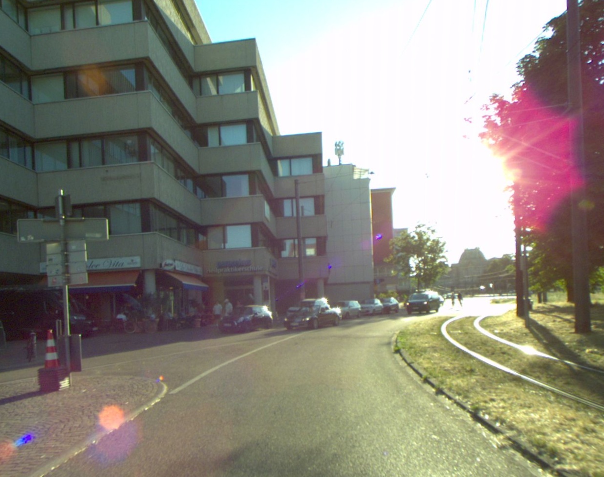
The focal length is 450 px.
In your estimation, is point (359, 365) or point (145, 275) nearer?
point (359, 365)

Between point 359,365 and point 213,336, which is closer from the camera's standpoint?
point 359,365

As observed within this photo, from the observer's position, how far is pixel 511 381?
849 centimetres

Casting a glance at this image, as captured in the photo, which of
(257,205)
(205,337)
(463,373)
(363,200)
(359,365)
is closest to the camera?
(463,373)

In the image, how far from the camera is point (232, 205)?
3409cm

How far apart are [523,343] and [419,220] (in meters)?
67.0

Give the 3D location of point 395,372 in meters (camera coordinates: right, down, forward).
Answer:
(2.04, 2.98, 9.77)

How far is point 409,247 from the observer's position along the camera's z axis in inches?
2974

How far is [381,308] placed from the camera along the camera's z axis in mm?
42804

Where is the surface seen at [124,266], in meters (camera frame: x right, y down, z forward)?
(-9.86, 1.55, 24.01)

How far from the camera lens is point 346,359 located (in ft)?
39.9

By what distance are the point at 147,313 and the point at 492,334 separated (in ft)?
56.8

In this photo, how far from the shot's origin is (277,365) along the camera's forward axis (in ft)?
36.9

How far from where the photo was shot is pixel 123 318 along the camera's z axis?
2311cm

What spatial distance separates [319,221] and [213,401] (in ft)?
119

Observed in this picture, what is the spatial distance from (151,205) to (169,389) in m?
18.6

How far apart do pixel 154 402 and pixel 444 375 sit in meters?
5.82

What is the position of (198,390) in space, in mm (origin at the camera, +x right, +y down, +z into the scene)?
(-2010, 2897, 8109)

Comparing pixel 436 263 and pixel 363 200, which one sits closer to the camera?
pixel 363 200

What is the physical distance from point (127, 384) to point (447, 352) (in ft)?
29.6

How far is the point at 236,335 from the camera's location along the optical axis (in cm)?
2268

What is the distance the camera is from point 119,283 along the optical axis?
77.8ft

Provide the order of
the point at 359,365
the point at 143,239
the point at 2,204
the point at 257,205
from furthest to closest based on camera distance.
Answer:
1. the point at 257,205
2. the point at 2,204
3. the point at 143,239
4. the point at 359,365
